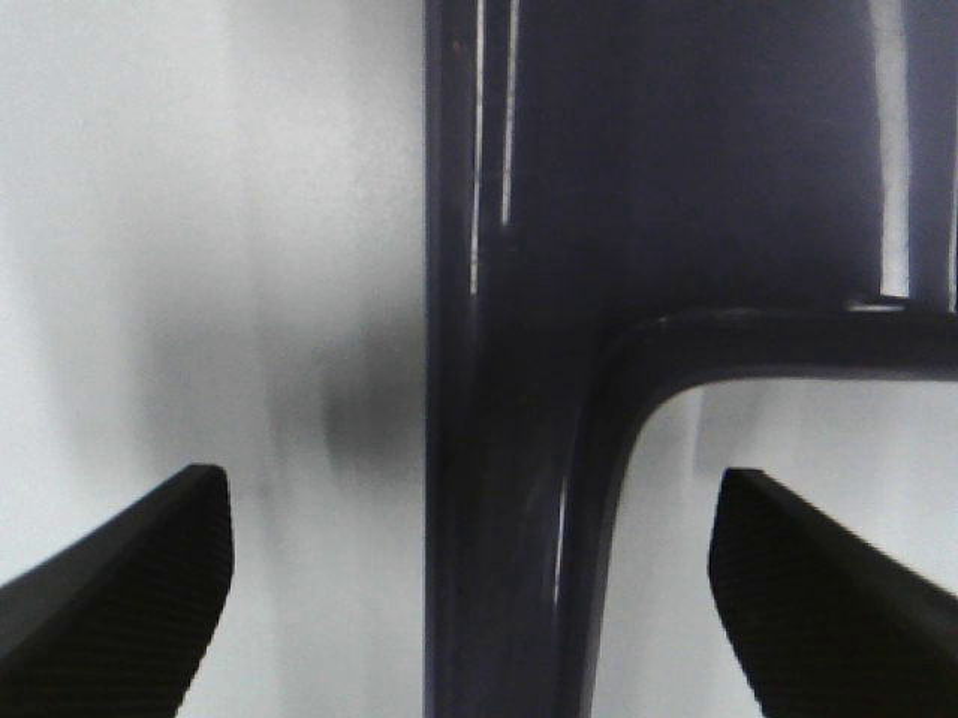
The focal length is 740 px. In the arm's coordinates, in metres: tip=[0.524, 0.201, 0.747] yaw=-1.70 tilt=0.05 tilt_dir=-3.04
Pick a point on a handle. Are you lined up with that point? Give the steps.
Handle: at (502, 450)
Going straight down, the gripper lands at: (473, 467)
Error right in the picture ≈ 0.005 m
Error up in the picture ≈ 0.004 m
Picture right, in the arm's axes = (cos(yaw), sin(yaw)) = (cos(-1.70), sin(-1.70)) = (-0.129, -0.992)
Picture up, in the arm's axes = (-sin(yaw), cos(yaw)) = (0.992, -0.129)
Move = error right * picture right + error up * picture up = 0.005 * (-0.129, -0.992) + 0.004 * (0.992, -0.129) = (0.003, -0.005) m
Goal = tip + move = (0.524, 0.201) + (0.003, -0.005) = (0.527, 0.196) m
Distance to move = sqrt(0.003^2 + (-0.005)^2) = 0.006 m
Lined up (within 0.02 m)? 0.006 < 0.02, so yes
